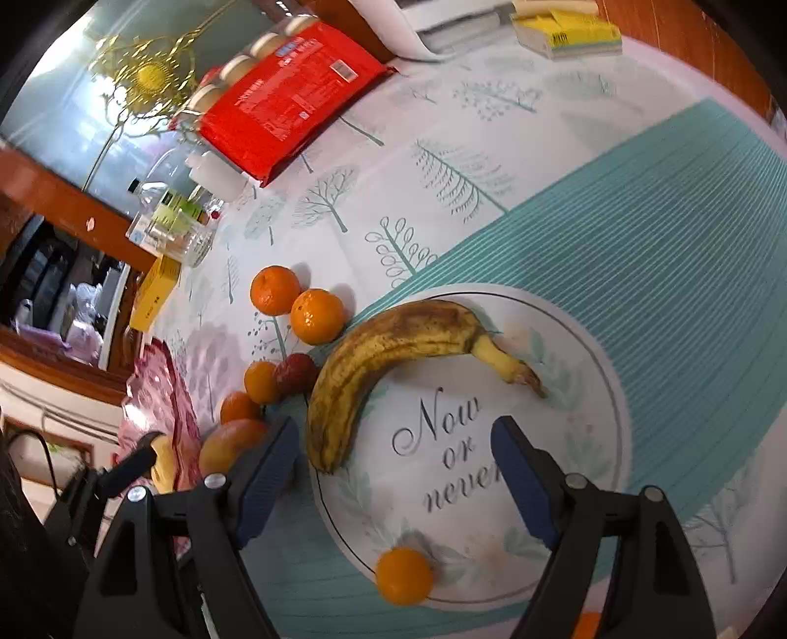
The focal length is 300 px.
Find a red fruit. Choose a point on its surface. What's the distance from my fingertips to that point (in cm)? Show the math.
Where the fingertips would meet: at (397, 421), depth ~ 12.9 cm
Red fruit: at (296, 373), depth ~ 19.7 cm
Forward = object depth - fingertip depth = 19.7 - 12.9 = 6.8 cm
Right of the fingertips ~ -6.8 cm
Down from the fingertips ~ -1.3 cm
Distance = sqrt(forward**2 + right**2 + down**2) = sqrt(6.8**2 + (-6.8)**2 + (-1.3)**2) = 9.7 cm
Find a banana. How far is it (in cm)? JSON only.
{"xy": [430, 327], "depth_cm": 15.9}
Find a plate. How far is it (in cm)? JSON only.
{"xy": [419, 480], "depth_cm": 16.0}
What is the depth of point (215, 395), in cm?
28.2
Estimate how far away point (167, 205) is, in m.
0.410
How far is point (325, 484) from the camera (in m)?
0.187
